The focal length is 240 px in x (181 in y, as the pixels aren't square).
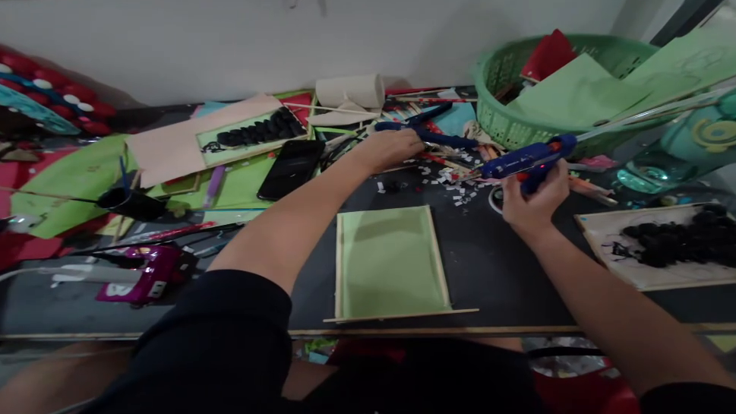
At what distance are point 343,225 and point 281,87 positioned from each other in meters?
0.486

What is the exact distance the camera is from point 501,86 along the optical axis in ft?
1.600

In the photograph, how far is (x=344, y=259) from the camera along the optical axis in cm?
34.9

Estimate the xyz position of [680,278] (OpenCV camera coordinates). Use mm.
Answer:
(405, 120, 243)

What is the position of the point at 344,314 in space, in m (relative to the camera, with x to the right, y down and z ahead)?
(-0.030, 0.183, 0.297)

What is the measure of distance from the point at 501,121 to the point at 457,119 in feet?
0.451

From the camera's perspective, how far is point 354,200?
414mm

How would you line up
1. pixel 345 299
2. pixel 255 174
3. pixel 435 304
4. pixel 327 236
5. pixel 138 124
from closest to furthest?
pixel 435 304
pixel 345 299
pixel 327 236
pixel 255 174
pixel 138 124

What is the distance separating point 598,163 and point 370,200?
38.1 centimetres

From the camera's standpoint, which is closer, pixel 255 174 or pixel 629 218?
pixel 629 218

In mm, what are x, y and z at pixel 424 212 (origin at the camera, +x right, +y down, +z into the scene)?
(90, 13, 369)

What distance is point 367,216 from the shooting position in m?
0.388

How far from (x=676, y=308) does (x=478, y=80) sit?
504 millimetres

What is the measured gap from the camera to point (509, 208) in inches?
11.22

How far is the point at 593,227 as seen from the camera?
0.308 m

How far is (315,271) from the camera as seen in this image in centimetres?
34.8

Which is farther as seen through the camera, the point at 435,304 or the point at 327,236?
the point at 327,236

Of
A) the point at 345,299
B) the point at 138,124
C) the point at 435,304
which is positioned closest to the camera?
the point at 435,304

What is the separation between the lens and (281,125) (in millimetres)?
531

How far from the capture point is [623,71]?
0.423m

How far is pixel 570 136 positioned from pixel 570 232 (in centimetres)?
19.3

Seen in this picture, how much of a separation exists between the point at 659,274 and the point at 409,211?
0.357 m
